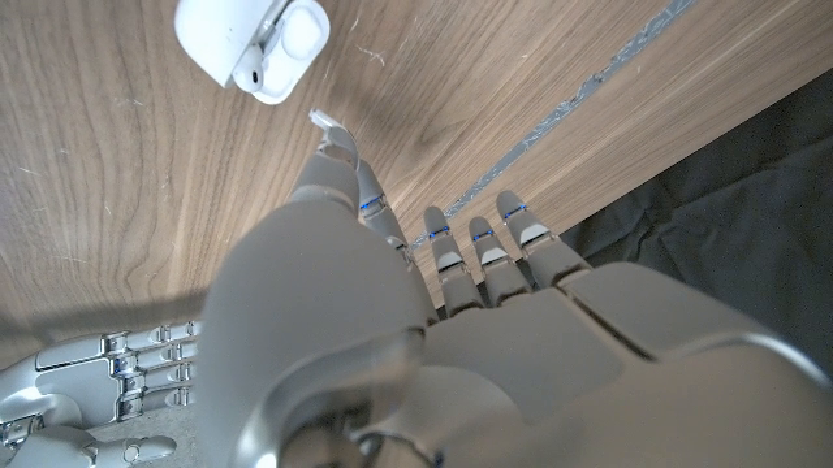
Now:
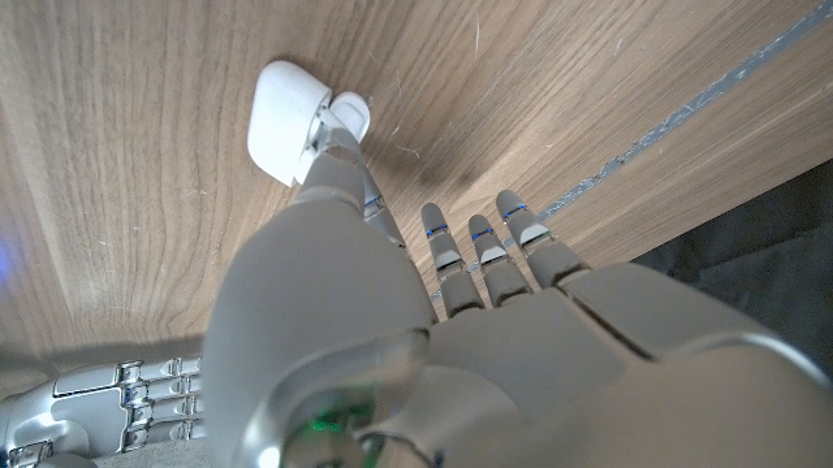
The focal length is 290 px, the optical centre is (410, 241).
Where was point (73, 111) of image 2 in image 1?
out of view
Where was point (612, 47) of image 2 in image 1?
out of view
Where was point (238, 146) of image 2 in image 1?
[170, 37]
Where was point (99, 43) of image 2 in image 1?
out of view
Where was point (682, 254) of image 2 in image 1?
[656, 194]
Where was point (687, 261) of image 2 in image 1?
[661, 202]
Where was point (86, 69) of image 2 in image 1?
out of view
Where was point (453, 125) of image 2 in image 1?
[419, 21]
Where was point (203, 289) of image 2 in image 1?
[160, 234]
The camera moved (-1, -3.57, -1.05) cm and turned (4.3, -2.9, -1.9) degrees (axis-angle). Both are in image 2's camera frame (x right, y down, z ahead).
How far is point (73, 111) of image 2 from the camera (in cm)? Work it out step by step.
Match in image 1: out of view, so can't triangulate
Estimated depth ~ 13.8 cm
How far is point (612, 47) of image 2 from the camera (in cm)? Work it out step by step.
Match in image 1: out of view, so can't triangulate
Estimated depth ~ 16.6 cm
